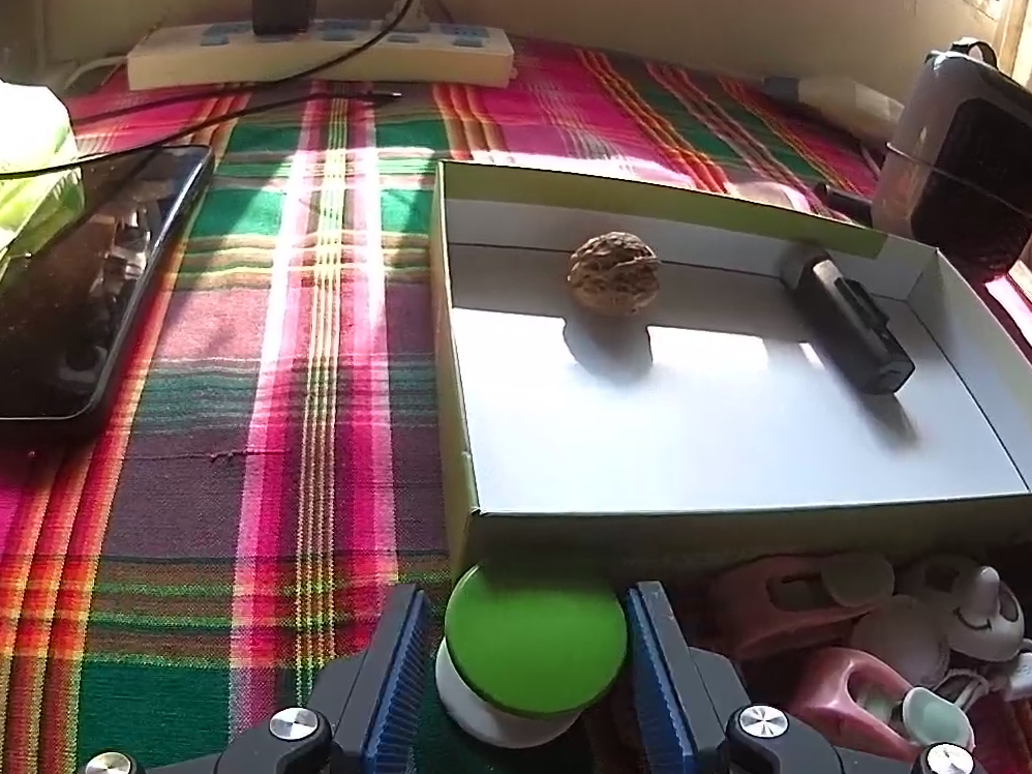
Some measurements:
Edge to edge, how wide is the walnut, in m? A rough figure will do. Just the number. 0.03
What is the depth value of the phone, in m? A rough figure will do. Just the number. 0.15
